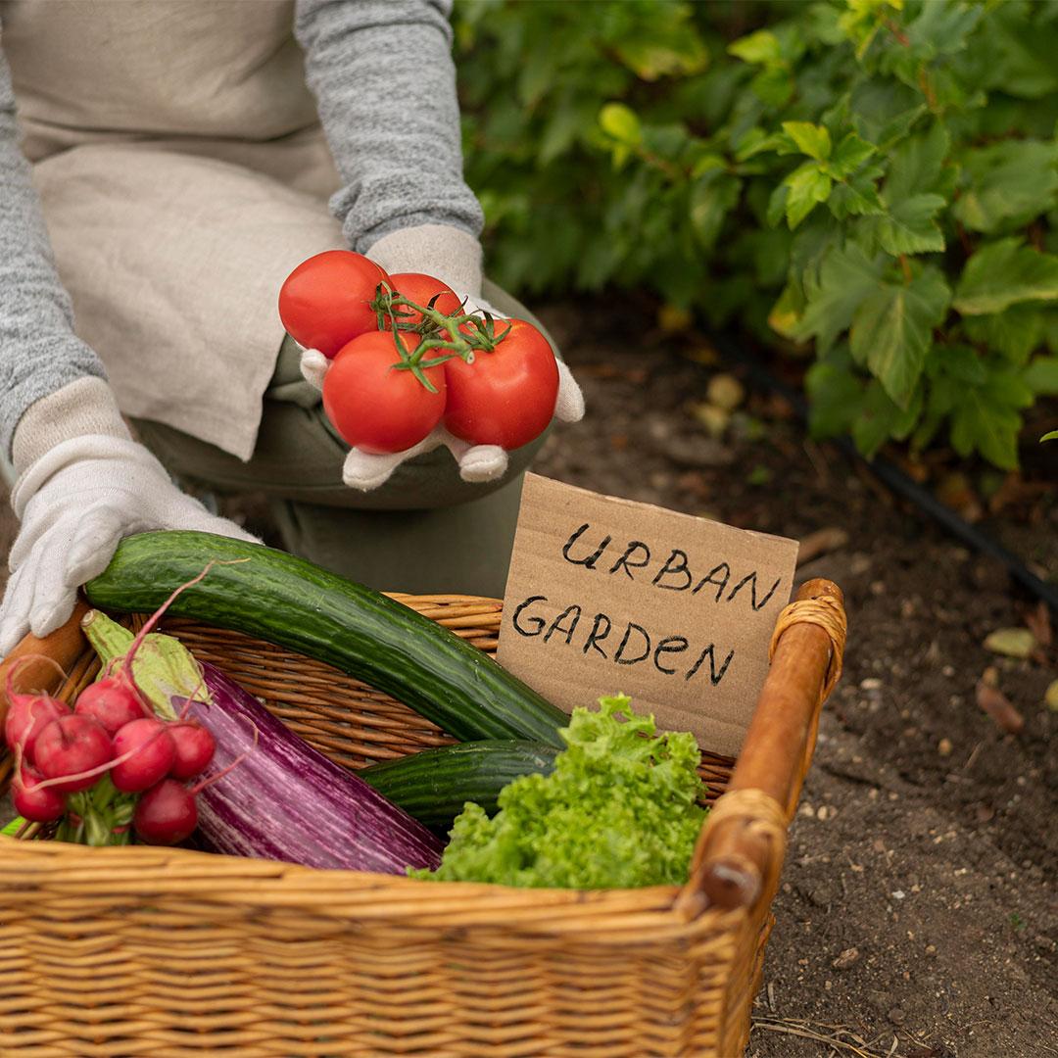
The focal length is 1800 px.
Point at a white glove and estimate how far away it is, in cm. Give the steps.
Position in the image: (460, 450)
Endpoints: (351, 450), (583, 415)
Size in pixels = √((583 − 351)² + (450 − 415)²) = 235 px
Actual size ≈ 13.1 cm
Depth = focal length × actual size ÷ size in pixels = 1800 × 13.1 ÷ 235 = 100.3 cm
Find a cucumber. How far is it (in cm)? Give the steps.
Position in the image: (326, 629)
Endpoints: (119, 548), (567, 722)
Size in pixels = √((567 − 119)² + (722 − 548)²) = 481 px
Actual size ≈ 28.2 cm
Depth = focal length × actual size ÷ size in pixels = 1800 × 28.2 ÷ 481 = 105.5 cm
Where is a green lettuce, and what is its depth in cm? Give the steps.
Position in the image: (590, 811)
Endpoints: (418, 877), (697, 765)
Size in pixels = √((697 − 418)² + (877 − 765)²) = 301 px
Actual size ≈ 15.6 cm
Depth = focal length × actual size ÷ size in pixels = 1800 × 15.6 ÷ 301 = 93.3 cm
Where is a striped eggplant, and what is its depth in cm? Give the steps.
Position in the image: (295, 795)
Endpoints: (189, 713), (435, 865)
Size in pixels = √((435 − 189)² + (865 − 713)²) = 289 px
Actual size ≈ 15.8 cm
Depth = focal length × actual size ÷ size in pixels = 1800 × 15.8 ÷ 289 = 98.4 cm
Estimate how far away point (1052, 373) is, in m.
1.408
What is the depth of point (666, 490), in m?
1.710
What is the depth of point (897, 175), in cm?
131.2
